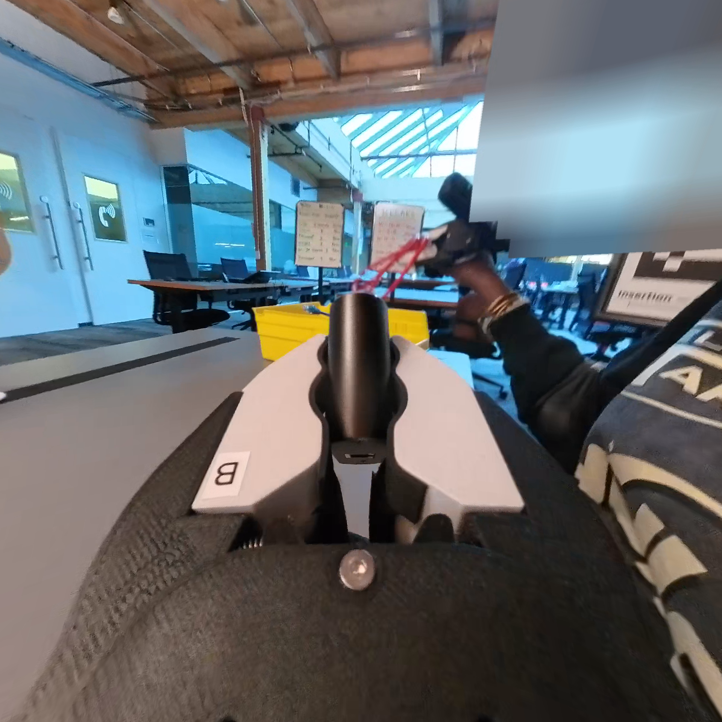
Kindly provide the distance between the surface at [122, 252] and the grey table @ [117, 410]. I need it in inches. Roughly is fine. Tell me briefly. The distance is about 219 in.
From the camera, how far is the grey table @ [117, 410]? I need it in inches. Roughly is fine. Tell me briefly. Around 14 in.
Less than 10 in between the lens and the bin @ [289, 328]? no
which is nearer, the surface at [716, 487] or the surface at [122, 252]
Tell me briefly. I'd say the surface at [716, 487].
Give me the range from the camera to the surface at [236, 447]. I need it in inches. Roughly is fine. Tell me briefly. It's 3 in away.
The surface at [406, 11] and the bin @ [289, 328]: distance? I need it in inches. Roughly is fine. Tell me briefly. I get 169 in.
